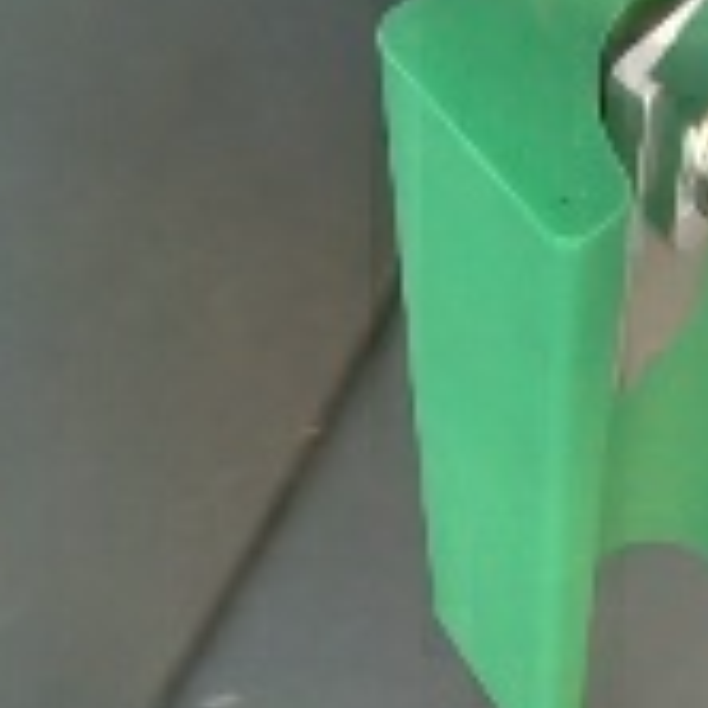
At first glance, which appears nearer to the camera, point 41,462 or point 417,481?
point 41,462

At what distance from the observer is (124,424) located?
0.330 m

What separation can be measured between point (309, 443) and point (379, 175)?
0.084 m

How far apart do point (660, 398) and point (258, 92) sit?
0.227 metres

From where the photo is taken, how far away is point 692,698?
0.996 ft

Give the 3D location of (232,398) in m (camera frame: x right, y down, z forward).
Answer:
(-0.040, 0.012, 0.351)

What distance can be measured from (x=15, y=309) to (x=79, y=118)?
0.166 ft

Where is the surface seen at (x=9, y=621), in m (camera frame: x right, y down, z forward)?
(-0.100, 0.059, 0.306)

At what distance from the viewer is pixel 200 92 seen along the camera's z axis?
0.356m

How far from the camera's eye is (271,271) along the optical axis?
1.194ft

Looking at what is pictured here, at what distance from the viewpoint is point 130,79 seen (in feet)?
1.128

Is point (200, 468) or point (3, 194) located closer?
point (3, 194)

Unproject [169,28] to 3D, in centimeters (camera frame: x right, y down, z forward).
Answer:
(-6.0, -8.1, 35.2)

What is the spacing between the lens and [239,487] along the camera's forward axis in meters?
0.348

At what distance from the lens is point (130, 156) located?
341 mm

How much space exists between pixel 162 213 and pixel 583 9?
23.6 cm

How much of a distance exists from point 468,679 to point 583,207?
0.223 meters

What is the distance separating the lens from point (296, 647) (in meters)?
0.336

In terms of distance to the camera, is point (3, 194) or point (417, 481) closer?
point (3, 194)

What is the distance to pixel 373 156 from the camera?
393 mm

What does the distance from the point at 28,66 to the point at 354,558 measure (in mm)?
155
